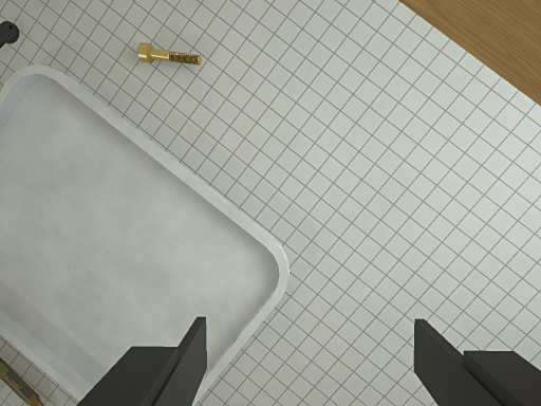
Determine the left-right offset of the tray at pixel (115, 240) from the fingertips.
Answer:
left 0.16 metres
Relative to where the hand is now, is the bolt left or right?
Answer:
left
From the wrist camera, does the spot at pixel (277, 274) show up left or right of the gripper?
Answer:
left
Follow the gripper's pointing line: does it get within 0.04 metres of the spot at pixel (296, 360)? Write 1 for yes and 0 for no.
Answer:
0
